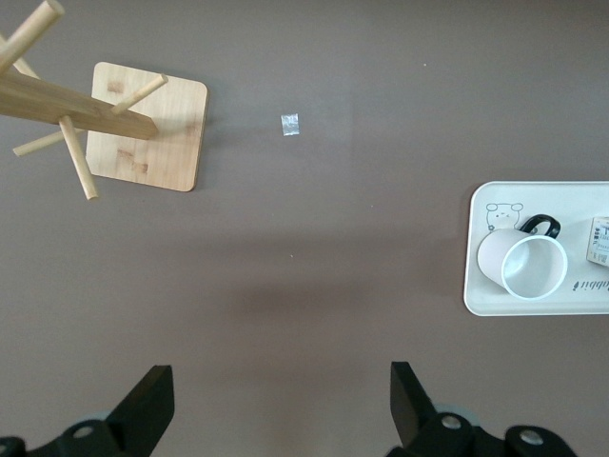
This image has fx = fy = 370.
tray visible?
Yep

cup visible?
Yep

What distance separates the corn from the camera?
I don't see the corn anywhere in the frame.

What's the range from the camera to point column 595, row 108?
About 56 centimetres

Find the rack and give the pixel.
column 143, row 123

